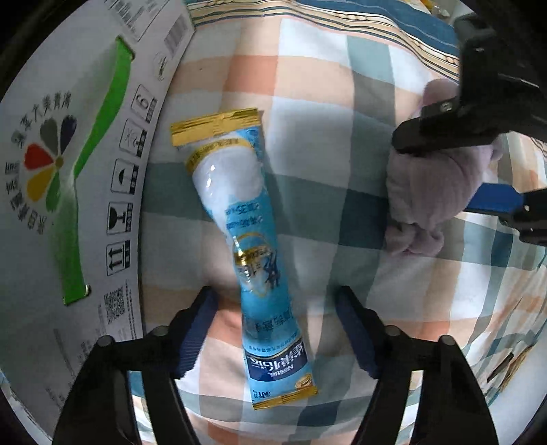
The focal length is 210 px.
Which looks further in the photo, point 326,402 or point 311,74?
point 326,402

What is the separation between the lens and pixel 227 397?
12.0 cm

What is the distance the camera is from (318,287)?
4.47 inches

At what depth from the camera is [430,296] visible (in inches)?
4.18

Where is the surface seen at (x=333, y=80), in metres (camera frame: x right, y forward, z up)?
(0.033, 0.093, 0.086)

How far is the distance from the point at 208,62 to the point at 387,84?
4.40 inches

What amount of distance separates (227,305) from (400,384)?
0.322 ft

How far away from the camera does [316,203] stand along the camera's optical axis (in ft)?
0.353

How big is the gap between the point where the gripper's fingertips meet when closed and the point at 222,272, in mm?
37

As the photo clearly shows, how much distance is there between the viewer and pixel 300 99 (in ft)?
0.313

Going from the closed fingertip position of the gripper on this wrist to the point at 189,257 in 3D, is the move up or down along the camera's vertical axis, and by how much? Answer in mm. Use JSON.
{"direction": "up", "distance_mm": 21}

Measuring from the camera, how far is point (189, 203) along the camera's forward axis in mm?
107

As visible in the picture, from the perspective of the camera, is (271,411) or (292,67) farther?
(271,411)

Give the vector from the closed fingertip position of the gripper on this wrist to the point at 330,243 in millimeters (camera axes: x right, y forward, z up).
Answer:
(30, -20, 29)

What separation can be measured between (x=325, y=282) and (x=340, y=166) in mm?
64

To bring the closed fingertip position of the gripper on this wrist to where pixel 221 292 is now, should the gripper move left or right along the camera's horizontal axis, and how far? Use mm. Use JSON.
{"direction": "left", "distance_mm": 30}

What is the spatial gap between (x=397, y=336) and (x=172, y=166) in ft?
0.464

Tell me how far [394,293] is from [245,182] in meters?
0.105

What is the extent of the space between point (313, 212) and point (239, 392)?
0.442ft

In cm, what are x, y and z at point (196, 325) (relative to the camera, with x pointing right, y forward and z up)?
(-3.6, 8.5, -4.2)

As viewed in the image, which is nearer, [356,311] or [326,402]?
[356,311]

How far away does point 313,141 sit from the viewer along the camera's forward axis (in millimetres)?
101

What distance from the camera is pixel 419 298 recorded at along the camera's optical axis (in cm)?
10.7

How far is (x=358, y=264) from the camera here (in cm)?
11.1

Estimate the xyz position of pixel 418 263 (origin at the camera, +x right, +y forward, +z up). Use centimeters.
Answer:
(8.7, 10.5, -1.9)
